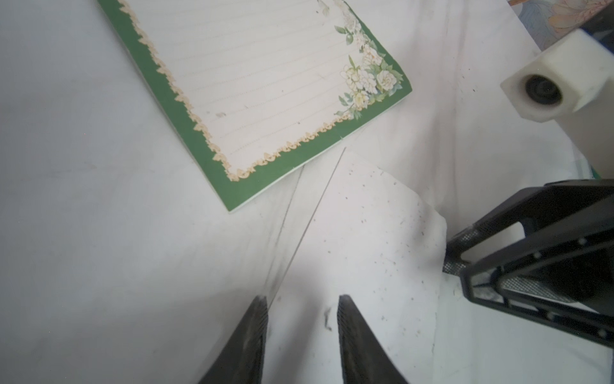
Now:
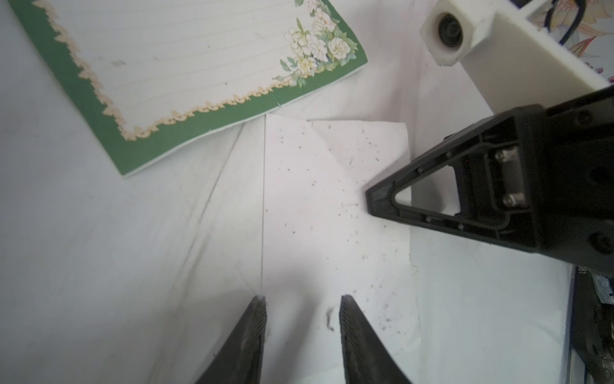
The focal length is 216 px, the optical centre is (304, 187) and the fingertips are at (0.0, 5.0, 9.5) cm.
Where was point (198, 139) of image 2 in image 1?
[285, 176]
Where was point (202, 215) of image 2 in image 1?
[278, 239]
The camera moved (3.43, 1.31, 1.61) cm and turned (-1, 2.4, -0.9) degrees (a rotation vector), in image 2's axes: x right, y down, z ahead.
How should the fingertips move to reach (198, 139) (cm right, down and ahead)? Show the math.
Match in image 1: (285, 176)
Lens distortion: small
With the camera's turn undone = (285, 176) rotated by (1, -2.4, 0.9) degrees = (276, 172)
Shift in x = 276 - 198 = 78 px
Pixels from centre = 276 - 304 = -28 px
Depth = (focal length * move right - pixels from centre * move ahead) / shift = (216 * 3.43 - (-28) * 1.61) / 78 = (740.88 - (-45.08)) / 78 = 785.96 / 78 = 10.1 cm
Right of the camera ≈ -4.9 cm
Down from the camera ≈ -2.1 cm
Offset = (right, down, depth) - fingertips = (-4.9, -2.1, 10.1) - (0.0, 5.0, 9.5) = (-4.9, -7.1, 0.6) cm
Between the fingers? no
